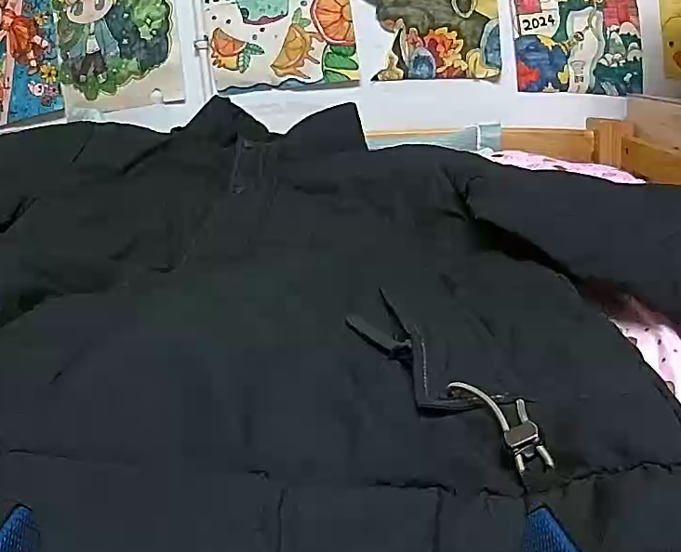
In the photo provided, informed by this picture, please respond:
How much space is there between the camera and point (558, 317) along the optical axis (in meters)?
0.262

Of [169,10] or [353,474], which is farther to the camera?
[169,10]

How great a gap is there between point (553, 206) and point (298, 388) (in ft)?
0.843

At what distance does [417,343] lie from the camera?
0.776 feet

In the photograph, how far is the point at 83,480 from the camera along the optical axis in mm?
159

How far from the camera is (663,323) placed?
0.976 feet

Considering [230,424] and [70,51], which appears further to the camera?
[70,51]

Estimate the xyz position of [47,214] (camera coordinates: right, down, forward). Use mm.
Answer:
(-279, -66, 502)

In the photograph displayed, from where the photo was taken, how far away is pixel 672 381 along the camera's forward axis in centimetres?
24.5

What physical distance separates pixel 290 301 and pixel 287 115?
2.678 feet

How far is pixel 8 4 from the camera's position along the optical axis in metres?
0.944

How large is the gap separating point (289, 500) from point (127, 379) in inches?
3.14

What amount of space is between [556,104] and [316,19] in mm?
454

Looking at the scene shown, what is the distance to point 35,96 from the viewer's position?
101.2 centimetres

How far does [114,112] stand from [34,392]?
3.134 ft

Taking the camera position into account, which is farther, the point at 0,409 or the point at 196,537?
the point at 0,409

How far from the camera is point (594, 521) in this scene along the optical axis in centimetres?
13.2

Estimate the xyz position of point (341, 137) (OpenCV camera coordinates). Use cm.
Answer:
(0.4, -17.1, 69.3)

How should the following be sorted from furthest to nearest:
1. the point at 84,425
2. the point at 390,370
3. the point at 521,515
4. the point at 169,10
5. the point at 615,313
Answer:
the point at 169,10 > the point at 615,313 > the point at 390,370 > the point at 84,425 > the point at 521,515

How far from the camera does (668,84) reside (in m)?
0.937

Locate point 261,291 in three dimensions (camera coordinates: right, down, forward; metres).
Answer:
(-0.037, 0.007, 0.268)

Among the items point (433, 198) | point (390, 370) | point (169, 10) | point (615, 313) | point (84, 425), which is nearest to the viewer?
point (84, 425)

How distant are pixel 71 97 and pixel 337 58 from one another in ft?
1.713
